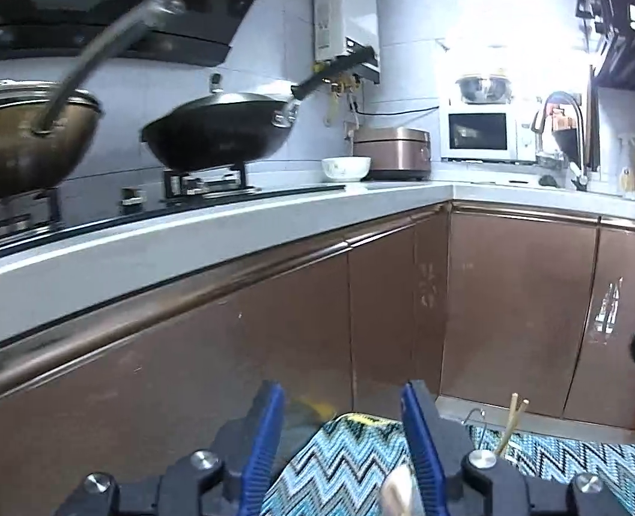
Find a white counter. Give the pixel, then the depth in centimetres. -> (169, 249), 29 cm
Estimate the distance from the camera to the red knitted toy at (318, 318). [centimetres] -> I can't answer that: there isn't a red knitted toy in the photo.
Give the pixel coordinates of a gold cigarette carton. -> No gold cigarette carton in view, so I can't say.
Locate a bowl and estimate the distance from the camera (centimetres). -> (346, 168), 127 cm
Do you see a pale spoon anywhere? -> yes
